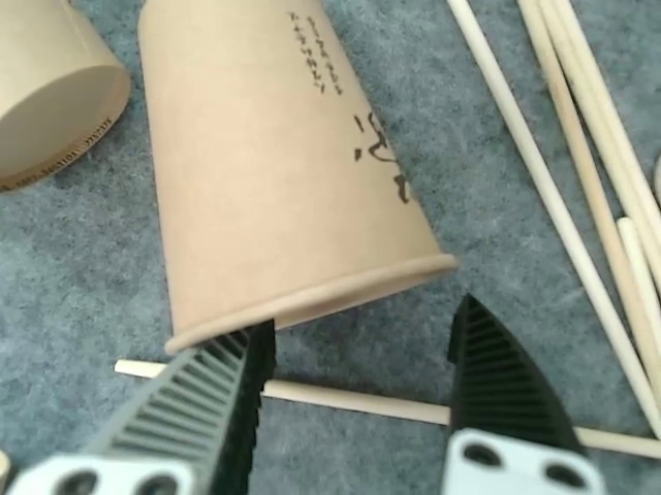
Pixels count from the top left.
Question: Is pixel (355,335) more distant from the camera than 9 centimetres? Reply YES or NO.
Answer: YES

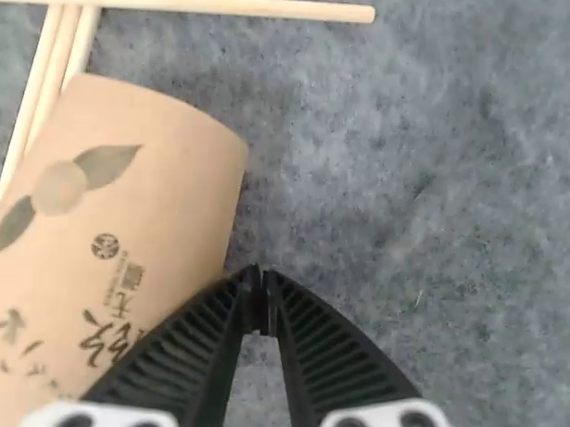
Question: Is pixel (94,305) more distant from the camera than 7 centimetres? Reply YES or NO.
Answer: YES

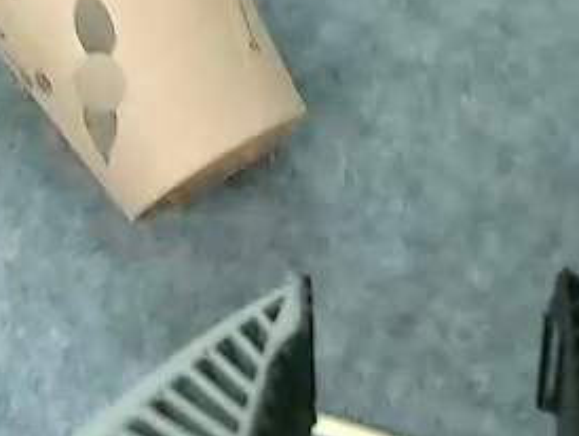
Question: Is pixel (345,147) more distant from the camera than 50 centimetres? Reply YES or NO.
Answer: NO

